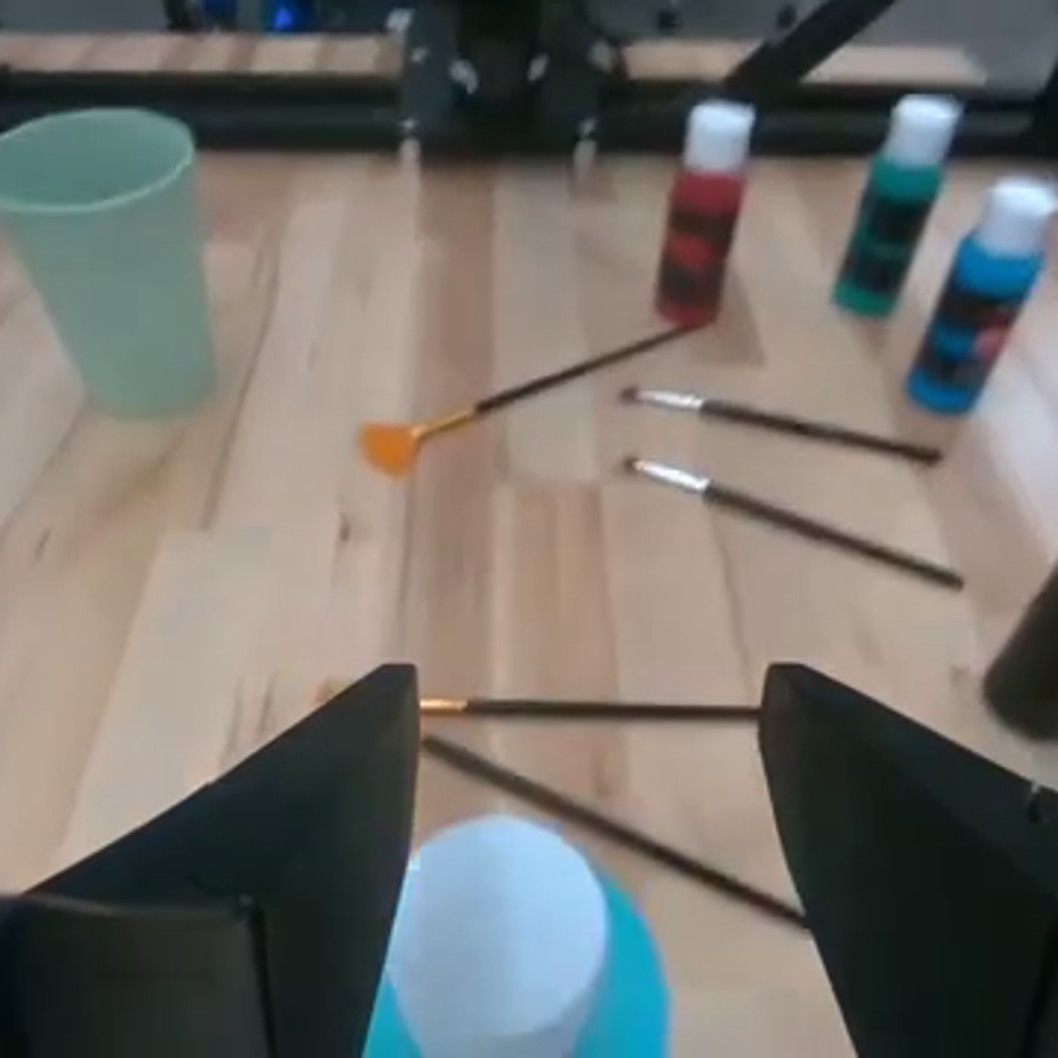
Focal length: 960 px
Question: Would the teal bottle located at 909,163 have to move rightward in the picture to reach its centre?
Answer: No.

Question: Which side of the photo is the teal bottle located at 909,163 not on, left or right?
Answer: Left.

